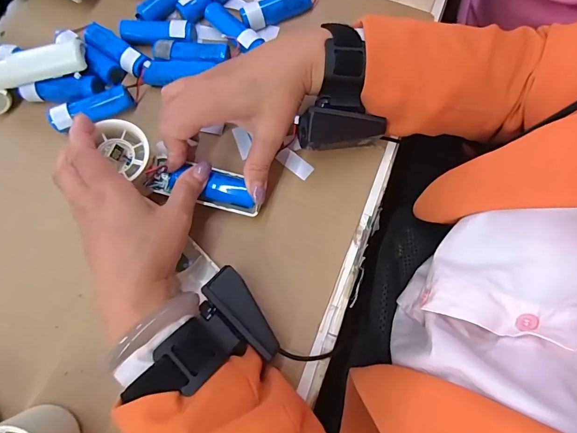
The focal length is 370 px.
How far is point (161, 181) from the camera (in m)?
0.30
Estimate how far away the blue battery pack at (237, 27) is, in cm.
37.3
